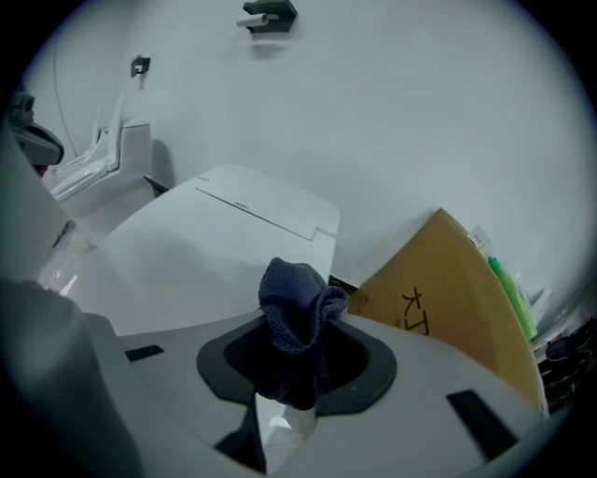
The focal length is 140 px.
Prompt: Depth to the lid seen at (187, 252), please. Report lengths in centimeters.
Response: Roughly 18.0 cm from the viewpoint.

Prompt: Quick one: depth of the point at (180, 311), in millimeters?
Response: 128 mm or so.

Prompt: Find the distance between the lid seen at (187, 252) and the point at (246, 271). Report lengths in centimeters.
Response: Somewhere around 9.9 cm.

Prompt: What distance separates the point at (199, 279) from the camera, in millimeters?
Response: Looks like 162 mm.

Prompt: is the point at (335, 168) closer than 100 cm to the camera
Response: yes

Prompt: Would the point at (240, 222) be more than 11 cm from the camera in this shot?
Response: yes

